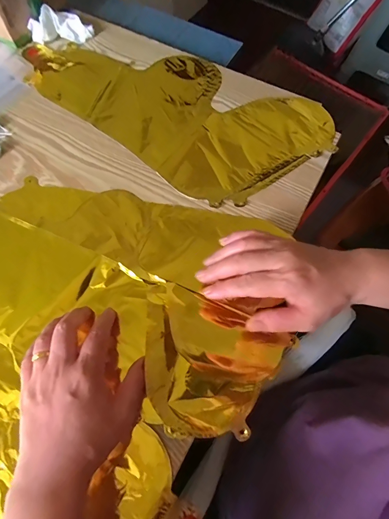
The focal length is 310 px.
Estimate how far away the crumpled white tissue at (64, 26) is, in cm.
48.4
